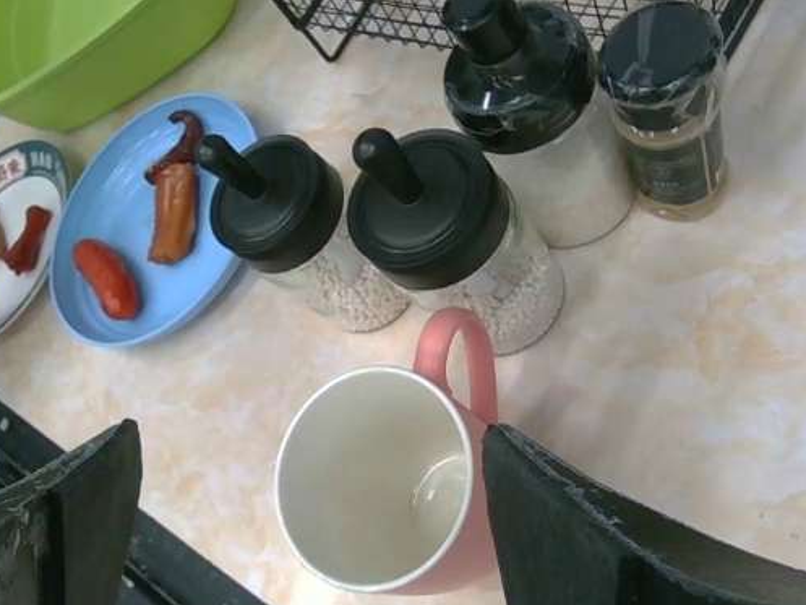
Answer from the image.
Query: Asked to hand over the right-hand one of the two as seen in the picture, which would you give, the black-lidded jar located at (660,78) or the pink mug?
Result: the black-lidded jar
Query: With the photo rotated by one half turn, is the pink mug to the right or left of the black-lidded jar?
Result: right
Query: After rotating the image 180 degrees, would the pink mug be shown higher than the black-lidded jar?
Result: yes
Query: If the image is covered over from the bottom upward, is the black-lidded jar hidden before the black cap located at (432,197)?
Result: no
